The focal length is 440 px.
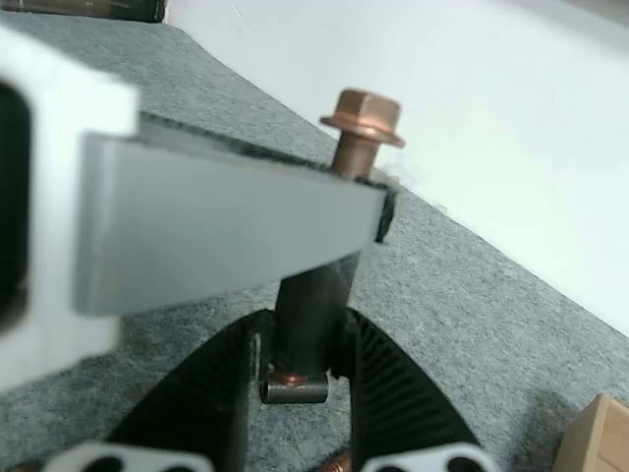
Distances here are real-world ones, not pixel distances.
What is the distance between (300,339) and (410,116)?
16.71 inches

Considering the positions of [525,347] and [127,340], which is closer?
[127,340]

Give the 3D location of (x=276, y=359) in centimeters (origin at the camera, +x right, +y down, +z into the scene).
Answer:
(-1.3, 3.3, 12.0)

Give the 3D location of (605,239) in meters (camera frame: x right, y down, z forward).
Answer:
(0.261, 0.003, 0.415)

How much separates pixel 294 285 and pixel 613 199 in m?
0.396

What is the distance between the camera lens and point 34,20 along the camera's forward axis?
0.547 metres

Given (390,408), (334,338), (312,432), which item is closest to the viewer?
(390,408)

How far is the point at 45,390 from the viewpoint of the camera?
20.6 cm

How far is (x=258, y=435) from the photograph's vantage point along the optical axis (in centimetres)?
22.4

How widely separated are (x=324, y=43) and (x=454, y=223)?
0.266 metres

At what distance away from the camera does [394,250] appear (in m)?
0.406

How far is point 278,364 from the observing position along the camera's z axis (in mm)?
120

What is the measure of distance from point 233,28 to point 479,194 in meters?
0.409

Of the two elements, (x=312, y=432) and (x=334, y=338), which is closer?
(x=334, y=338)

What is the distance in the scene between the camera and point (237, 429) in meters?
0.083

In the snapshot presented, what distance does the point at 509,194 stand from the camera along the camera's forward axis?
456mm

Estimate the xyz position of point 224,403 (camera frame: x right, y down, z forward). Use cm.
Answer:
(-2.0, 3.3, 8.7)

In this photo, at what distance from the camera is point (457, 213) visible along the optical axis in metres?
0.494

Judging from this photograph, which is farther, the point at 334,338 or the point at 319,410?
the point at 319,410

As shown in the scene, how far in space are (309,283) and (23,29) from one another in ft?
1.925

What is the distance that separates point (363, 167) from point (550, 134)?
37.5cm

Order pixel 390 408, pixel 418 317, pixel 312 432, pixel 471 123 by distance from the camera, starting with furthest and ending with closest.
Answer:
pixel 471 123 > pixel 418 317 > pixel 312 432 > pixel 390 408

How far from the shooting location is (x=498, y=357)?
1.101 ft
